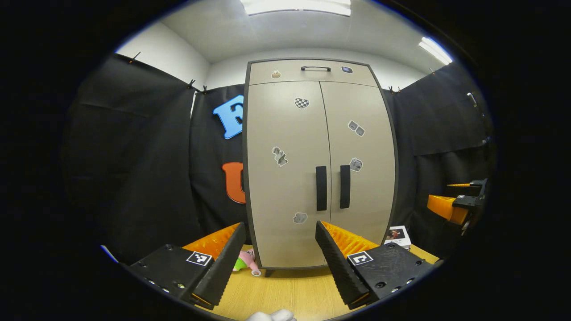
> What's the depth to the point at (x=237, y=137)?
86.6 centimetres
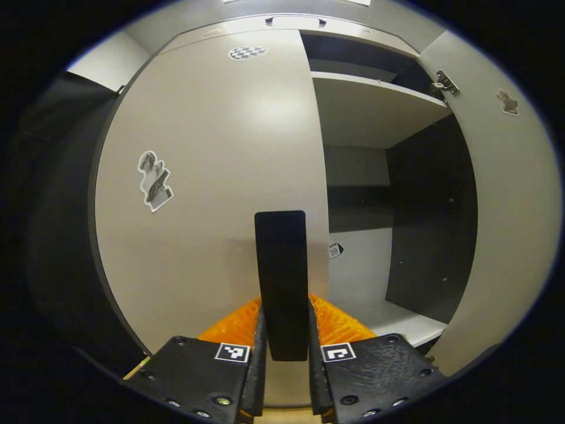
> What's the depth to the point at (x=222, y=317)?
14.0 centimetres
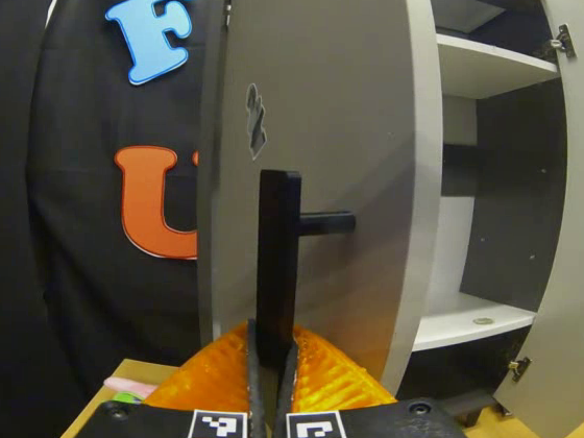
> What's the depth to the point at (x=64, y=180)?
65.3 centimetres
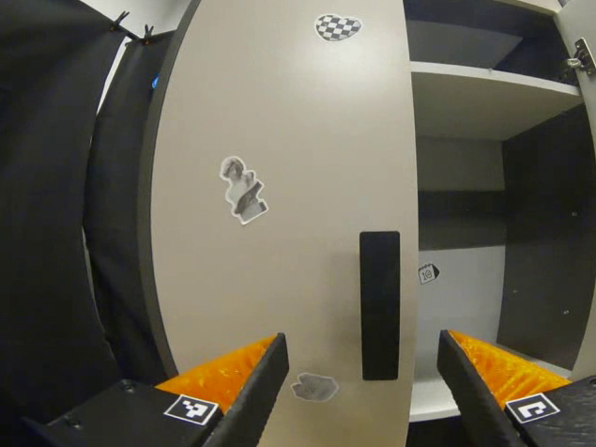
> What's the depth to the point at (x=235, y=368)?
11.5 centimetres
